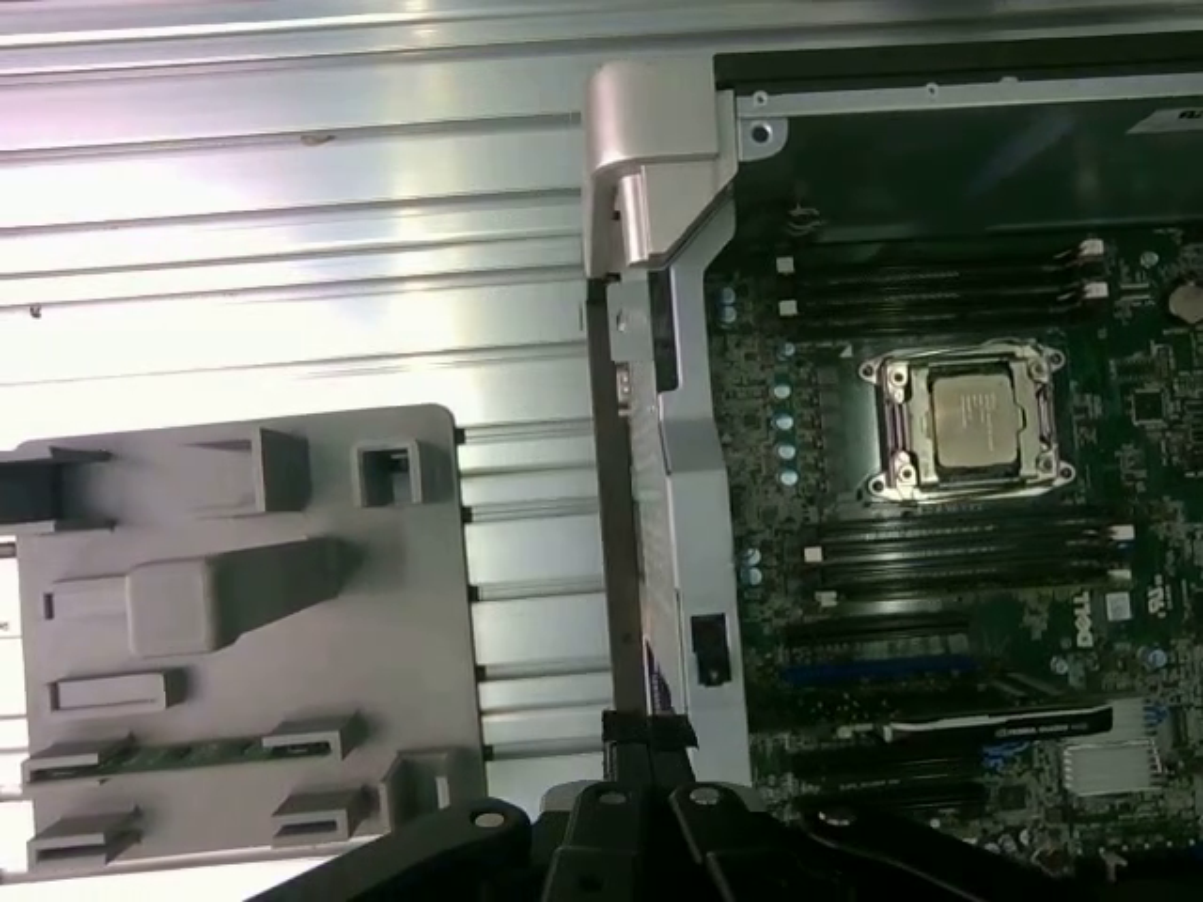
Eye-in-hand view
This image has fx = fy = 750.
Sweeping a sheet leftward across the whole view, which ends up covered last: the small grey slot block at (311, 818) or the processor socket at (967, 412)?
the small grey slot block
Would shifting the processor socket to the left, in the camera's view, reduce its clearance from the small grey slot block at (311, 818)?
yes
